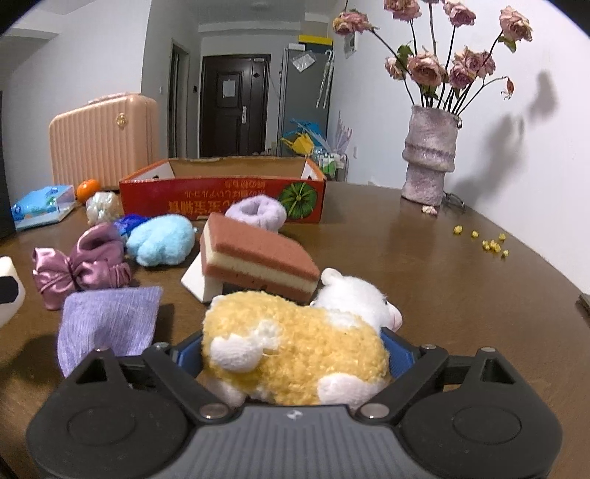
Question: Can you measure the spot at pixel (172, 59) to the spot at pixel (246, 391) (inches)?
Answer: 163.0 inches

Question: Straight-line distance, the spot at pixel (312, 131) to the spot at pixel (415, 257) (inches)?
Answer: Around 94.6 inches.

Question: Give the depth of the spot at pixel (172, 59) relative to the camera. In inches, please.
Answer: Roughly 103.9 inches from the viewpoint.

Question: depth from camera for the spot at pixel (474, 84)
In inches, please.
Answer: Approximately 21.3 inches.

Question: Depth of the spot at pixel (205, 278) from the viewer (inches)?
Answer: Roughly 8.8 inches from the viewpoint.

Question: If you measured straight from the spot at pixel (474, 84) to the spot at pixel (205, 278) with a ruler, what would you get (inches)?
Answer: Somewhere around 34.1 inches.

